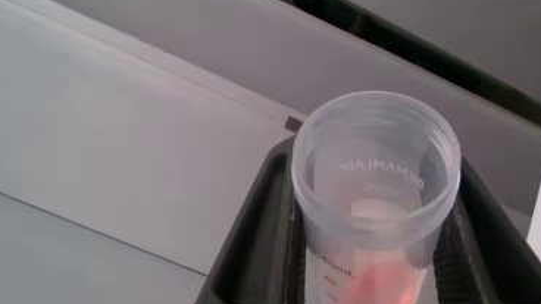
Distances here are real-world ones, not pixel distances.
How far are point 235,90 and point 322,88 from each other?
26.8cm

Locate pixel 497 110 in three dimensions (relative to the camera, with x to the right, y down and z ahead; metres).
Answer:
(0.495, -0.090, 0.993)

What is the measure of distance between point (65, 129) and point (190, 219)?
27.5 centimetres

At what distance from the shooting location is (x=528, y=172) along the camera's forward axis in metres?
1.027

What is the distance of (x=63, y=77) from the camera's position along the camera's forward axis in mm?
826

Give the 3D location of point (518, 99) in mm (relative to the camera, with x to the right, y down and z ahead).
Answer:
(795, -171, 1456)

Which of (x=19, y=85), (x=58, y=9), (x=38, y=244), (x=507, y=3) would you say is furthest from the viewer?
(x=507, y=3)

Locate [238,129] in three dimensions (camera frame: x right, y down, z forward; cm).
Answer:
(-5.1, -3.7, 81.9)

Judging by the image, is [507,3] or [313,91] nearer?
[313,91]

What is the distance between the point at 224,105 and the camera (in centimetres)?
80.0

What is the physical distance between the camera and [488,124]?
0.999m

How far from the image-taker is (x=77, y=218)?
3.307ft

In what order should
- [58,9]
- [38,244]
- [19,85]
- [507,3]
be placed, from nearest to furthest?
[58,9]
[19,85]
[38,244]
[507,3]

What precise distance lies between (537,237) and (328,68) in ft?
2.325

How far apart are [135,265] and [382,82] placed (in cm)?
64.2

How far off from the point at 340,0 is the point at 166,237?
0.850m

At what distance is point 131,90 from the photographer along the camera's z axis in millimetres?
816

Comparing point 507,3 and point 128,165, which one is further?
point 507,3

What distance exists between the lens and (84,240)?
3.299ft

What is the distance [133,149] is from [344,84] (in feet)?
1.454

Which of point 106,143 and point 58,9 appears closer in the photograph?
point 58,9

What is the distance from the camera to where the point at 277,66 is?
1.005 metres

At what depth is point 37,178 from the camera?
0.972 meters
